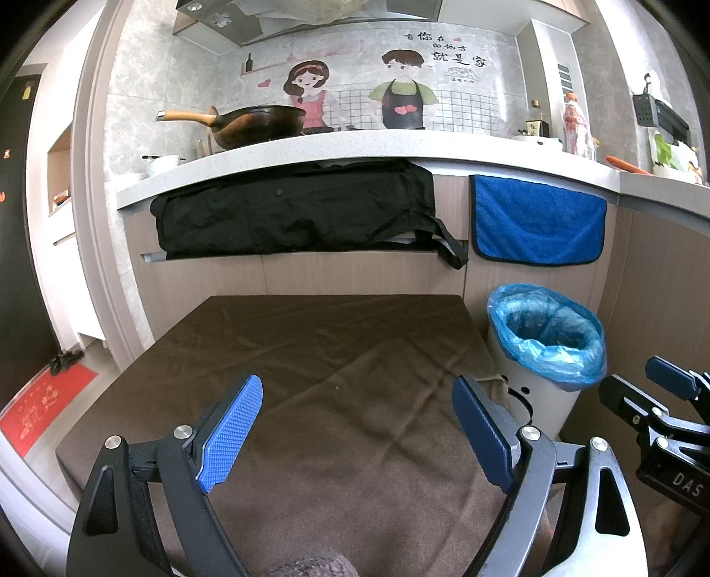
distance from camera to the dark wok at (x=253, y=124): 62.7 centimetres
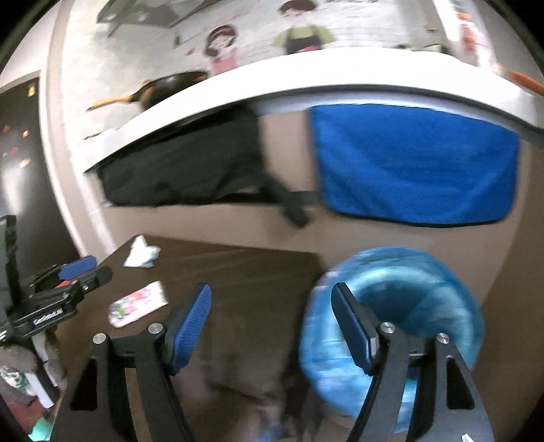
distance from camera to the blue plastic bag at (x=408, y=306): 28.2 centimetres
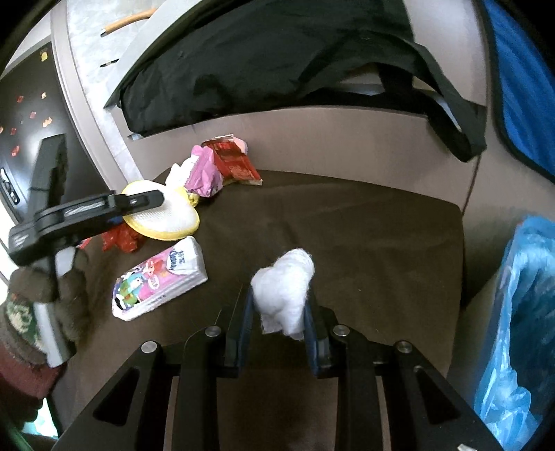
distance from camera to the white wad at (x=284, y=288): 10.0 centimetres
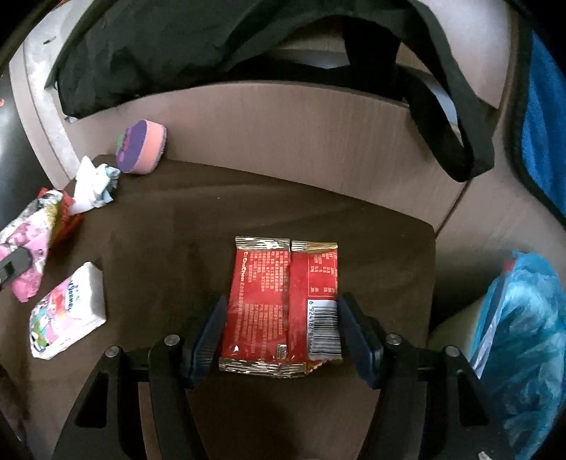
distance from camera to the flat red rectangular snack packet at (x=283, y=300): 12.6 centimetres
